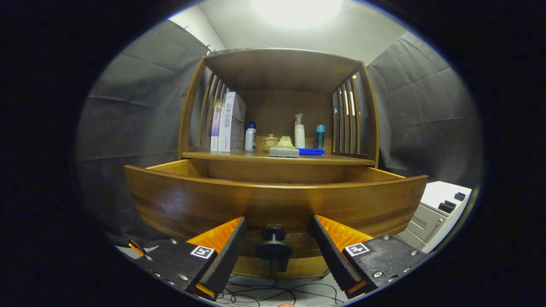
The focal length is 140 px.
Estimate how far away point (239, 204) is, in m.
0.14
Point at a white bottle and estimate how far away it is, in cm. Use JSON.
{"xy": [298, 127], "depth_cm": 59.2}
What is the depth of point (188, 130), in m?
0.34
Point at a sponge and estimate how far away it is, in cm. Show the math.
Position in the image: (285, 152)
Edge pixels: (269, 151), (298, 153)
Span in pixels = √((298 − 269)² + (153 − 151)²) = 29 px
True span ≈ 7.3 cm
Depth = focal length × true span ÷ span in pixels = 140 × 7.3 ÷ 29 = 35.2 cm
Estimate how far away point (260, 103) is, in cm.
66.4
